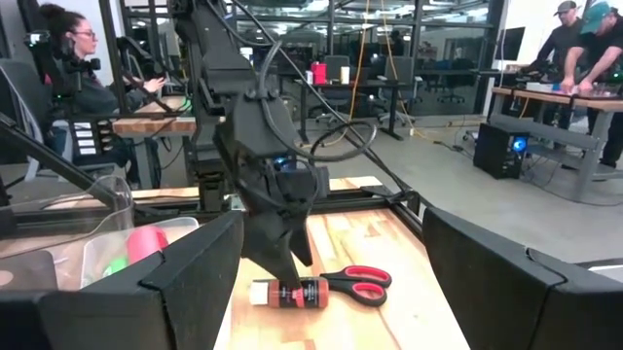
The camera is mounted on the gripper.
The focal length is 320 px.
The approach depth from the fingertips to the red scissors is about 10.7 in.
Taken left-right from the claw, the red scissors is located 2.4 in to the right.
